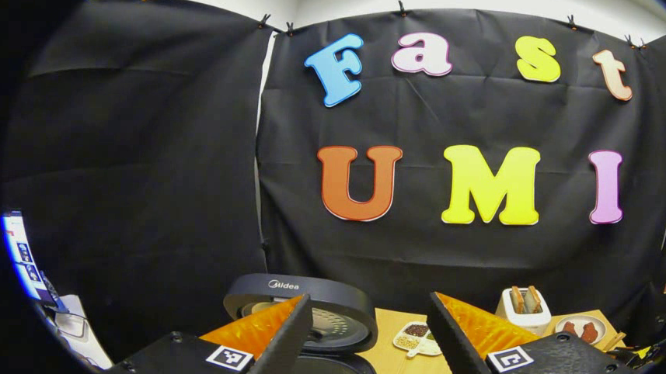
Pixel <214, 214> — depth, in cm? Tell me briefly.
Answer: Somewhere near 85.1 cm.
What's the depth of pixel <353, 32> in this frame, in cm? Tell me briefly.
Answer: Its depth is about 85.5 cm.
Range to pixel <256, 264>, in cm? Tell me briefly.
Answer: Estimated at 99.2 cm.
